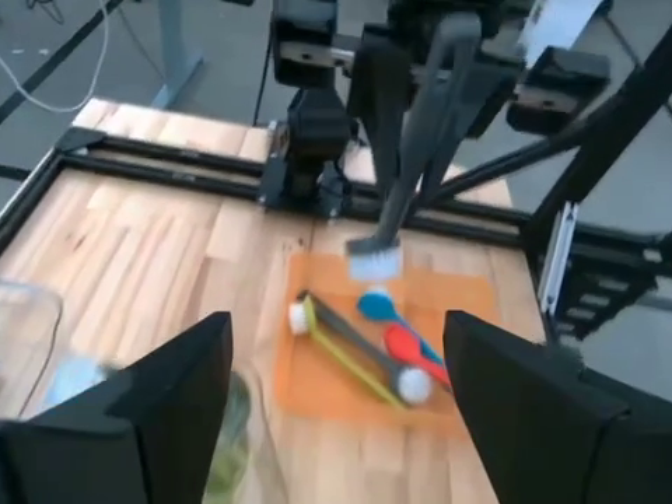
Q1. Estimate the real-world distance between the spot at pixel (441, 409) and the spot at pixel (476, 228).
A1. Roughly 30.2 cm in a straight line.

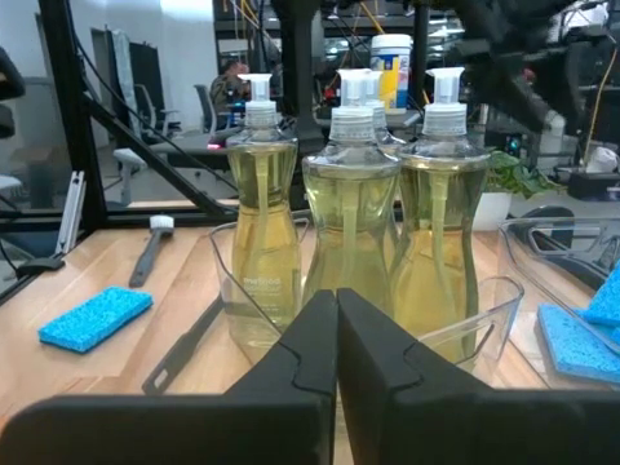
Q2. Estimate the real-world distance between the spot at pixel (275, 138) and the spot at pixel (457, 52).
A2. Roughly 20.1 cm in a straight line.

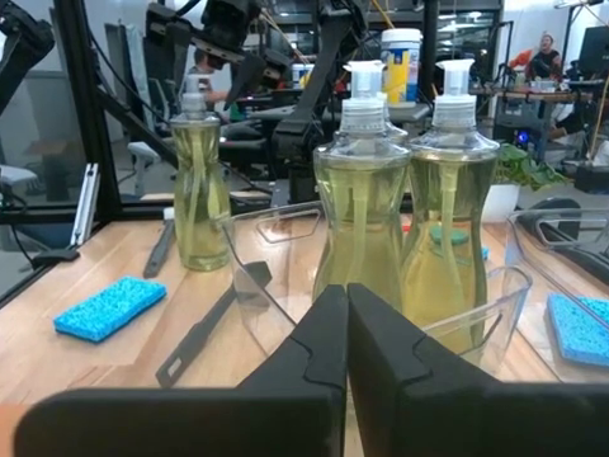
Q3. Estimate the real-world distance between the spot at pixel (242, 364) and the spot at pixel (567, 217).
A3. Roughly 56.1 cm in a straight line.

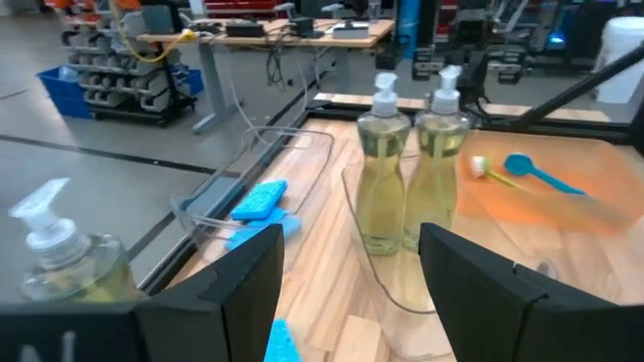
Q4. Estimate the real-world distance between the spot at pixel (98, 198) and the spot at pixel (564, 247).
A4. Roughly 244.7 cm in a straight line.

